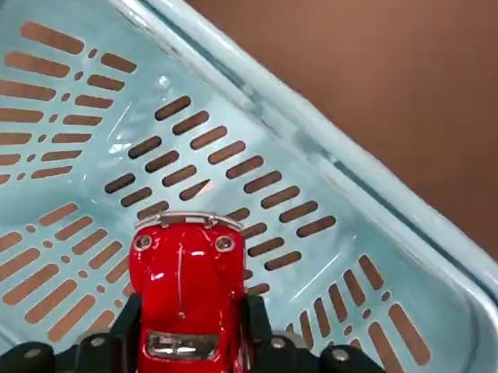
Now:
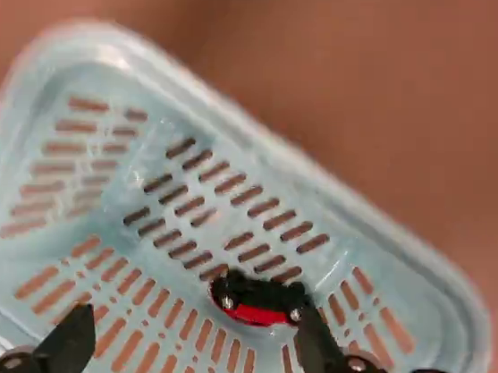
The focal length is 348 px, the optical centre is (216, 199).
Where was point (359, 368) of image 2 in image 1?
on the gripper
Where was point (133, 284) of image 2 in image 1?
[110, 259]
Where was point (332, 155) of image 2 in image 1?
[346, 126]
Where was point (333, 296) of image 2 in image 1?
[334, 287]
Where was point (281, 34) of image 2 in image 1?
out of view
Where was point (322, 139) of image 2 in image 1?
[336, 107]
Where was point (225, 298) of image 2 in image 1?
hidden
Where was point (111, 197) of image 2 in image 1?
[92, 160]
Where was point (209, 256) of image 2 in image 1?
hidden
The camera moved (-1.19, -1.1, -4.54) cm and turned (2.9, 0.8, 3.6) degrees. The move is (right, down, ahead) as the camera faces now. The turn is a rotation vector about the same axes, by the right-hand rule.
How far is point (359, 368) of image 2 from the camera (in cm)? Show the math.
Match in image 1: it moves with the camera, so can't triangulate
Depth ~ 9.3 cm
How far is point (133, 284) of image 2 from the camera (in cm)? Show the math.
Match in image 1: (110, 259)
Lens distortion: small
Without the rotation = (110, 259) rotated by (-2.9, -0.8, -3.6) degrees = (108, 284)
Disparity in x = 108 - 133 = -25 px
Pixels from centre = 108 - 216 = -108 px
Depth = (focal length * move right - pixels from centre * move ahead) / disparity = (348 * (-1.19) - (-108) * (-4.54)) / (-25) = (-414.12 - 490.32) / (-25) = -904.44 / (-25) = 36.2 cm
